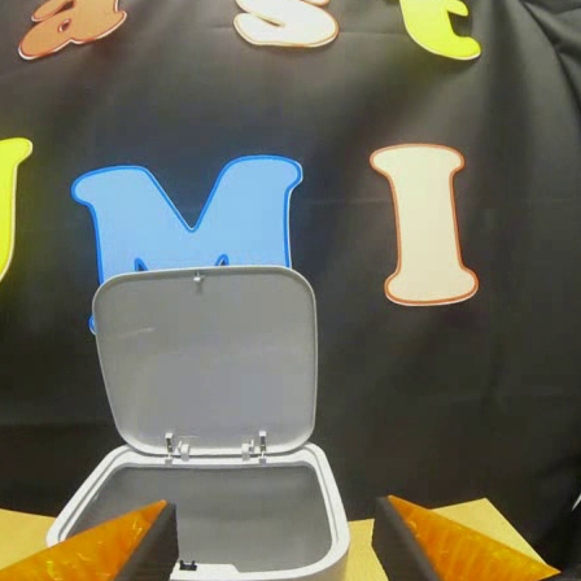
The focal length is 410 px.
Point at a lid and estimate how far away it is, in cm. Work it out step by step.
Position in the image: (205, 331)
Edges: (101, 364), (315, 357)
Size in the image = √((315 - 101)² + (364 - 357)²) = 214 px
Actual size ≈ 19.0 cm
Distance = focal length · actual size / size in the image = 410 · 19.0 / 214 = 36.4 cm
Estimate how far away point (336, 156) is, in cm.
59.1
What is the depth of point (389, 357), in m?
0.641
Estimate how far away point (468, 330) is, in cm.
64.3
